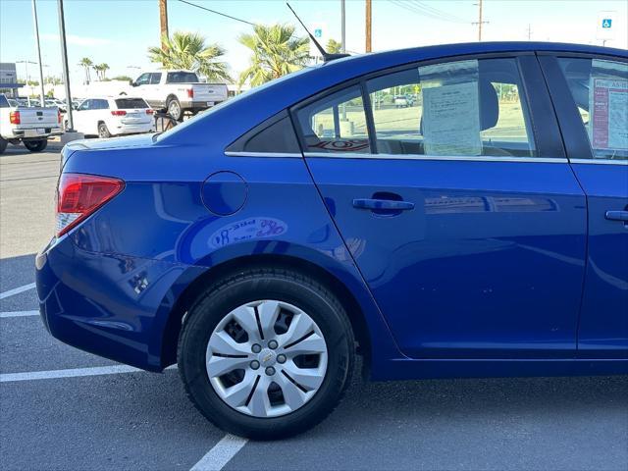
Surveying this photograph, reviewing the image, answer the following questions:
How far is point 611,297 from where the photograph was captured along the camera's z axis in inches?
118

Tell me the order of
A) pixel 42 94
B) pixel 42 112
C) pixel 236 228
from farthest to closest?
1. pixel 42 94
2. pixel 42 112
3. pixel 236 228

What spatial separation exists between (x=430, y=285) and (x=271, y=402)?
2.78ft

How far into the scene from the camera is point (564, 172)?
9.84 feet

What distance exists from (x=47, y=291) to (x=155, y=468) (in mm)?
878

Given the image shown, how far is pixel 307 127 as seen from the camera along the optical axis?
3.03 metres

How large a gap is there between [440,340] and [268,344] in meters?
0.73

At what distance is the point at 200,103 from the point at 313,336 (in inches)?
969

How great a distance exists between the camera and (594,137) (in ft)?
10.3

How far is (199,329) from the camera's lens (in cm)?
289

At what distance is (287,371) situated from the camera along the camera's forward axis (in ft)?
9.70

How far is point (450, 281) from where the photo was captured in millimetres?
2938

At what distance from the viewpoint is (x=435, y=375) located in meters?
3.04

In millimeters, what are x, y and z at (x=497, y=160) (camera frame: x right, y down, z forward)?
(784, -320, 3012)

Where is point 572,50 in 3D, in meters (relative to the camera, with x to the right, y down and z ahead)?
(1.15, -0.82, 3.13)

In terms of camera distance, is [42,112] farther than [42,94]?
No

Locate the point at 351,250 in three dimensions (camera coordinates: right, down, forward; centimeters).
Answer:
(15, 6, 290)

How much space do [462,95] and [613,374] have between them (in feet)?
4.57

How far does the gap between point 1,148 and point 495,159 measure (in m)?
20.4

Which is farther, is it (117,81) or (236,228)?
(117,81)

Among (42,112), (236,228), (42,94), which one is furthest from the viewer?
(42,94)

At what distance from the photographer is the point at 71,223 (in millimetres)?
2977
